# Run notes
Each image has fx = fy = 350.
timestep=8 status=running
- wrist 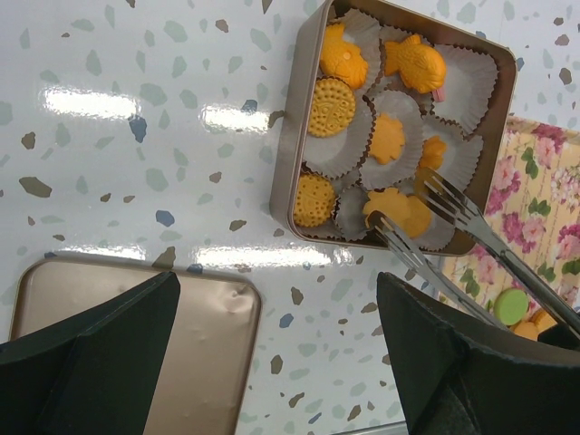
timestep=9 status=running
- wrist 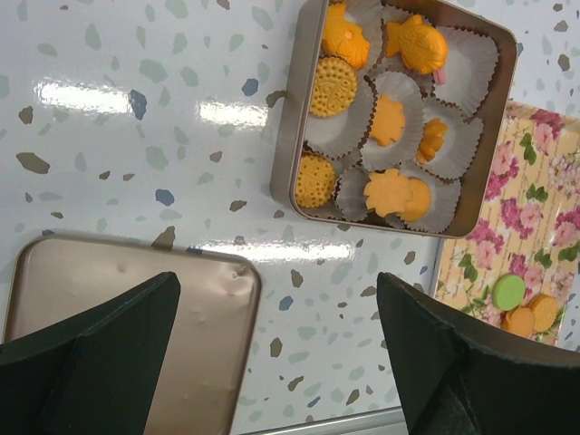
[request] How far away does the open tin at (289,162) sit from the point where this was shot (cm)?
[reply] approximately 26.7 cm
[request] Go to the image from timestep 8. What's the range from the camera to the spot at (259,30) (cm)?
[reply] approximately 28.5 cm
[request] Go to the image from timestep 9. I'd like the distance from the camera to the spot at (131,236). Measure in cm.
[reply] approximately 28.2 cm
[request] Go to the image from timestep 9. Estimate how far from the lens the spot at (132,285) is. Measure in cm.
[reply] approximately 28.6 cm
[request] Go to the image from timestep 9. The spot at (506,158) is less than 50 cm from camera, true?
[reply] yes
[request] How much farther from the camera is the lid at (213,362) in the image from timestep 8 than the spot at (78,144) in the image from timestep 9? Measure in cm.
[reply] 6.0 cm
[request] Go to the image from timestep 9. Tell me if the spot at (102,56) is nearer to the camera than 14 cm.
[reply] no
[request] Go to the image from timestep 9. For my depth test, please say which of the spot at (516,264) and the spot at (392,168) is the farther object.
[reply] the spot at (516,264)
